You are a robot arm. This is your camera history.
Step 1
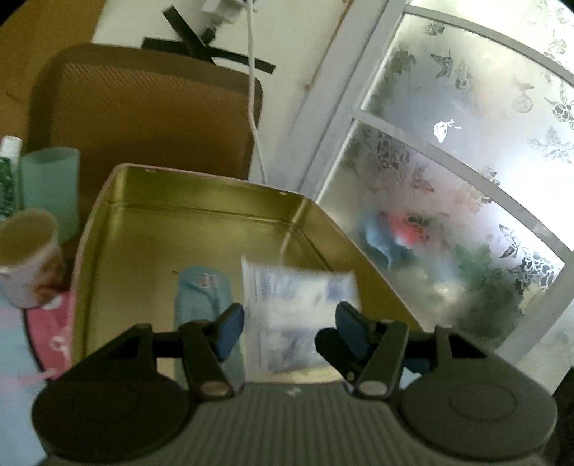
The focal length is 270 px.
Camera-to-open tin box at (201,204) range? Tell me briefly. 36.3 centimetres from the camera.
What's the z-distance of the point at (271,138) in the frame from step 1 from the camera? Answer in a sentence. It's roughly 47.7 centimetres from the lens.
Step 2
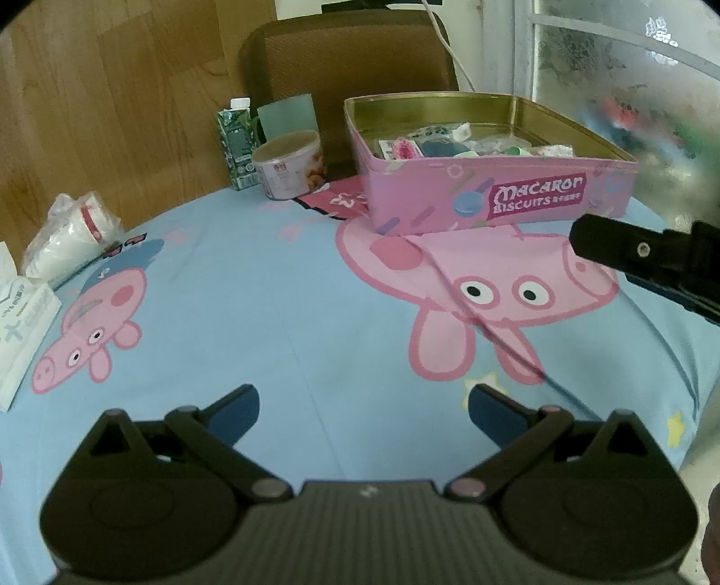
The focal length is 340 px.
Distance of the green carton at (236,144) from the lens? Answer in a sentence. That's 38.6 centimetres.
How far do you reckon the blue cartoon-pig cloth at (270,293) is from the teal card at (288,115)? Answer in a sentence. My estimate is 28.7 centimetres.
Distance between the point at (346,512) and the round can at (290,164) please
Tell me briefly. Looks like 34.3 centimetres.
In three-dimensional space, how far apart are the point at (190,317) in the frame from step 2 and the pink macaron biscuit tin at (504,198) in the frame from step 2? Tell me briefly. approx 27.4 centimetres
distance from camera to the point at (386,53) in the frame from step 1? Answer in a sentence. It's 39.9 centimetres away.
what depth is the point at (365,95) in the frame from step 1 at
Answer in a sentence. I'd say 44.6 centimetres.
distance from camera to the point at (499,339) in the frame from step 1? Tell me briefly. About 32.9 centimetres from the camera.
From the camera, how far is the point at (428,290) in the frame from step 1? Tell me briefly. 42.7 centimetres from the camera.
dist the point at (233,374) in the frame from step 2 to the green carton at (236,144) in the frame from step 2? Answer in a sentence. It comes to 33.6 centimetres.
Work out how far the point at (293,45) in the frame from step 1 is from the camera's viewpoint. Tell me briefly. Approximately 37.4 centimetres.
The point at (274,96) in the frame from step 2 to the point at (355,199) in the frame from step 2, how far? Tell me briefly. About 24.3 centimetres.
